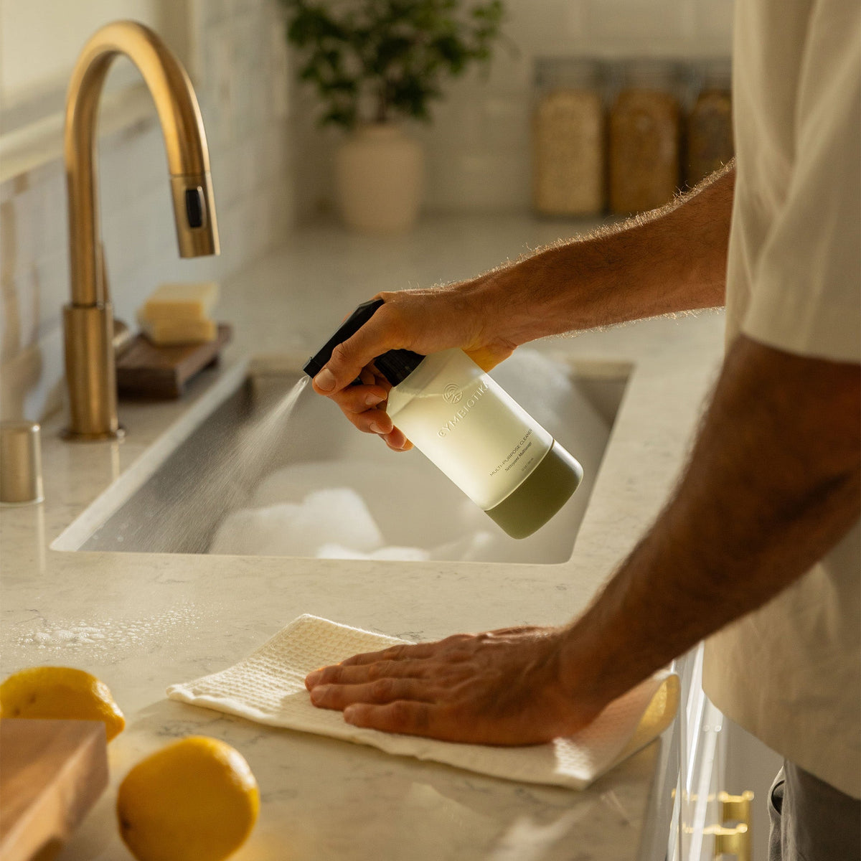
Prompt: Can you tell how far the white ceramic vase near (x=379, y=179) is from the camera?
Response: Roughly 276 centimetres.

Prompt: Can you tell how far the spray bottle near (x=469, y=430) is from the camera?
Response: Roughly 132 centimetres.

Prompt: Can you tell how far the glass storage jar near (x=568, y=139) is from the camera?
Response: Roughly 277 centimetres.

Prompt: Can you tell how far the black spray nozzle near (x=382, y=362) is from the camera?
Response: Roughly 135 centimetres.

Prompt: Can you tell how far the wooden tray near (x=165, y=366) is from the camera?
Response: Roughly 189 centimetres.

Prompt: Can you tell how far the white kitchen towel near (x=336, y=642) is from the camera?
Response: Roughly 133 centimetres.

